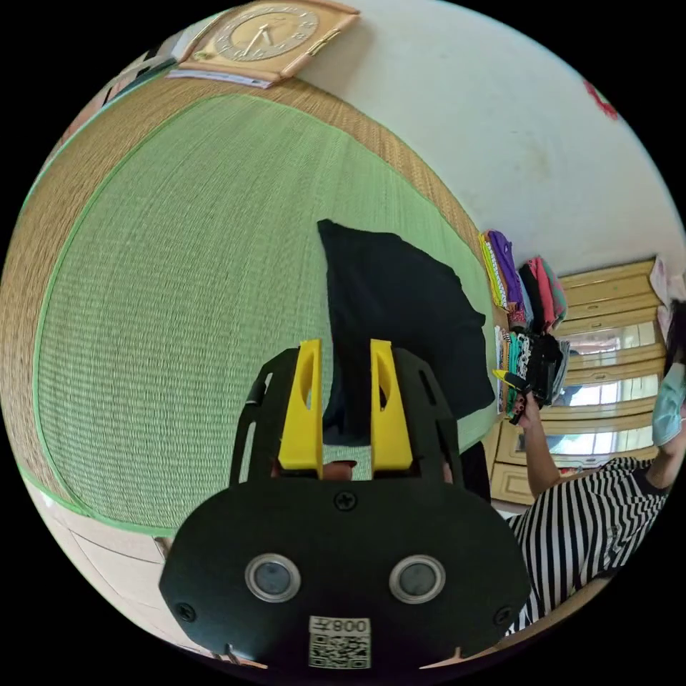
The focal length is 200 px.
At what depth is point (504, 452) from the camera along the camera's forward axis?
1.25 meters

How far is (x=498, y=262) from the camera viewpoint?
78.3 cm

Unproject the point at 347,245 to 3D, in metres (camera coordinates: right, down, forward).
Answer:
(0.003, -0.153, 0.271)

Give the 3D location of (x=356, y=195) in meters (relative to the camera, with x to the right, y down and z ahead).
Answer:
(0.021, -0.283, 0.304)

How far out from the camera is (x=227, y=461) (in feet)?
0.52

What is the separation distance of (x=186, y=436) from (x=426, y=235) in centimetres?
59.0

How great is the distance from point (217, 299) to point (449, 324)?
44.0 centimetres

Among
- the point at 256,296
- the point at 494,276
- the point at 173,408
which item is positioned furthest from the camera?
the point at 494,276

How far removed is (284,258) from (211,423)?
195 mm

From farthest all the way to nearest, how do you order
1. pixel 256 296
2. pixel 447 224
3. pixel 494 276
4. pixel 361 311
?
pixel 494 276 > pixel 447 224 > pixel 361 311 > pixel 256 296

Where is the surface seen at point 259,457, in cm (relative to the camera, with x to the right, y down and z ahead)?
(-3.0, 3.8, 6.2)

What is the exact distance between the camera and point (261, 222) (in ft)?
0.67

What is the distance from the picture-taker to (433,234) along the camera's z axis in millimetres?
462

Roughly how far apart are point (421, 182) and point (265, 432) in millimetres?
745

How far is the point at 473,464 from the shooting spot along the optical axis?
0.49 meters

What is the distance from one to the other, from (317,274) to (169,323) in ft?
0.58

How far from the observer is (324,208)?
0.26 meters

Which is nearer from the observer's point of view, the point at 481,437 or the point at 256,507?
the point at 256,507

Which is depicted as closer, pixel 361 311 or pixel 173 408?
pixel 173 408

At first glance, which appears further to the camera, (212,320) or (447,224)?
(447,224)

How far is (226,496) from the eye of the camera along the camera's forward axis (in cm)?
4.5

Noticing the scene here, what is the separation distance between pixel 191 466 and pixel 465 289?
739mm

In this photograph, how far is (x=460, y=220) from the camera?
0.66 meters
